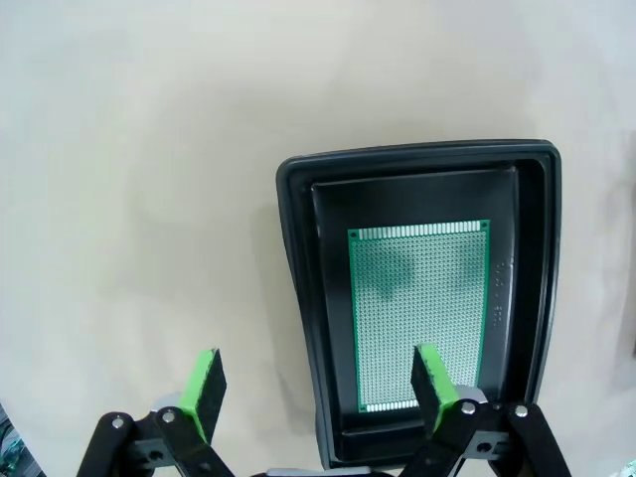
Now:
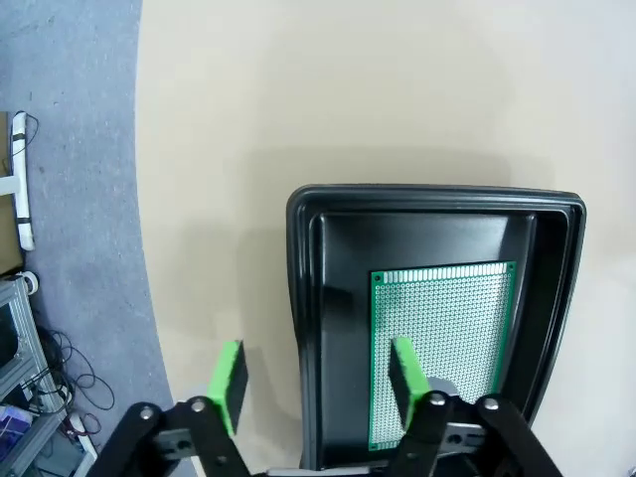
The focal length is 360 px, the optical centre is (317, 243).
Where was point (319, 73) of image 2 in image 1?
out of view
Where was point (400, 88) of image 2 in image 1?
out of view
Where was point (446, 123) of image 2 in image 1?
[12, 219]
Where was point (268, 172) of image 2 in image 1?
out of view
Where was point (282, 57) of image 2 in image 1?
out of view
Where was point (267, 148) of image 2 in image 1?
out of view
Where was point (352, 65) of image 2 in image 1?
out of view
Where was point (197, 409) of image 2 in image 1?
on the gripper
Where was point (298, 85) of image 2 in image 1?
out of view
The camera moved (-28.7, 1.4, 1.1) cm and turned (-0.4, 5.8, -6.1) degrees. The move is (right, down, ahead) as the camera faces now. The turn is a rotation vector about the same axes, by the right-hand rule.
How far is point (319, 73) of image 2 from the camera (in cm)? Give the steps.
In image 1: out of view, so can't triangulate
Depth ≈ 14.4 cm
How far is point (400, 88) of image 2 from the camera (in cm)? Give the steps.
In image 1: out of view, so can't triangulate
Depth ≈ 14.7 cm
